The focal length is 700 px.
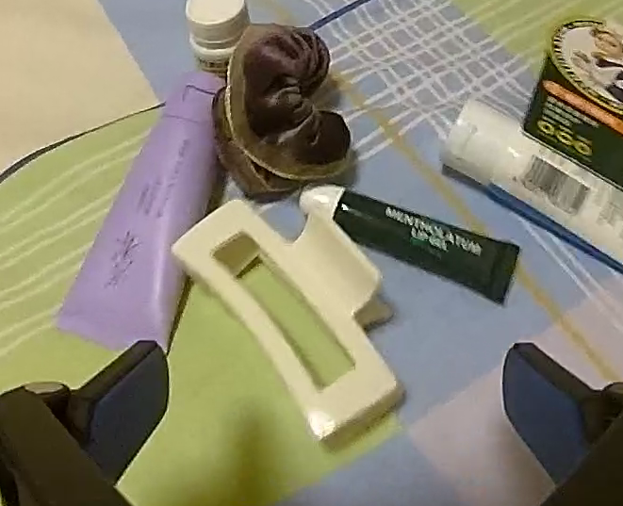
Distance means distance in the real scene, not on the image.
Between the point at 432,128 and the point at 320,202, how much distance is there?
6.4 centimetres

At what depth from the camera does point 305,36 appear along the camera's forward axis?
10.17 inches

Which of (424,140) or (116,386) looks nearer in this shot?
(116,386)

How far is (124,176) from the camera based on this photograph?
0.264 m

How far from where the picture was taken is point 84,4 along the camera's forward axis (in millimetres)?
332

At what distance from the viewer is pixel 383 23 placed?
317 mm

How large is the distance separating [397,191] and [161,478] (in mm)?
140

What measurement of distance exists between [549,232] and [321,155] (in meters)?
0.093

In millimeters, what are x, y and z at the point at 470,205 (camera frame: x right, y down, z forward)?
(62, -18, 270)

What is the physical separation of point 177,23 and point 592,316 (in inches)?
9.02

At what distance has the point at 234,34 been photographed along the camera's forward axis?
26.9cm

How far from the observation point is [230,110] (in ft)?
0.791

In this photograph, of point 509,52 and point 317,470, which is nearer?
point 317,470

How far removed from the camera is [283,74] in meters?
0.242

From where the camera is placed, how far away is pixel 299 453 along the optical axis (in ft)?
0.748

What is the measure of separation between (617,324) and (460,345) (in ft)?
0.200

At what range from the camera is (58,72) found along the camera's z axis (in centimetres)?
31.1

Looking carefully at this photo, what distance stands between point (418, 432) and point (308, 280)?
0.063 m

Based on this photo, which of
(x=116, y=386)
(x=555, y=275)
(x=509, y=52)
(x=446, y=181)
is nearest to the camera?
(x=116, y=386)

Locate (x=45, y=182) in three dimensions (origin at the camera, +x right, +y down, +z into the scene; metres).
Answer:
(-0.113, -0.028, 0.282)

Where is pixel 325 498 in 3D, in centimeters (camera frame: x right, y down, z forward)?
(0.4, 8.1, 22.0)

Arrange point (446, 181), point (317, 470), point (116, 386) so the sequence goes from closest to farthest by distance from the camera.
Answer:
point (116, 386)
point (317, 470)
point (446, 181)

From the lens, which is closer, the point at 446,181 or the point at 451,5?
the point at 446,181
